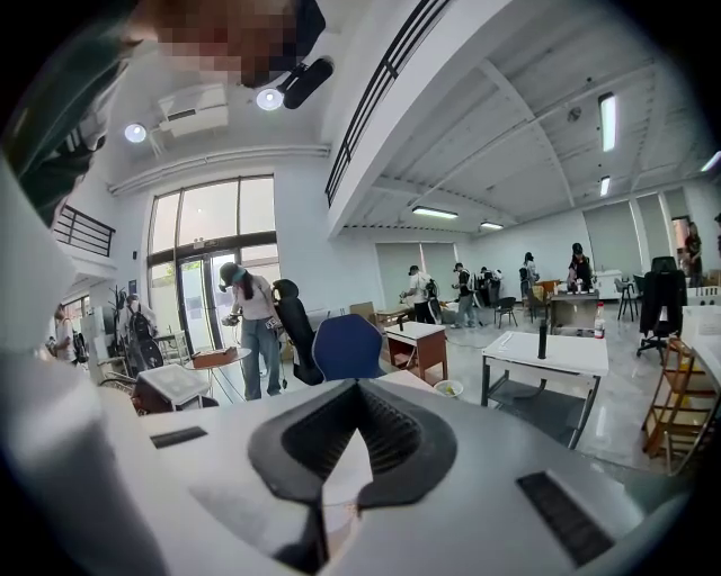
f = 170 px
Q1. In this picture, how far from the camera is pixel (381, 243) in m?
A1. 4.27 m

Q2. How far does pixel (217, 298) lie from the point of view of this shot in m?
A2. 3.13 m

Q3. Estimate the true distance between pixel (459, 243) and pixel (362, 228). [m]
A3. 3.32 m

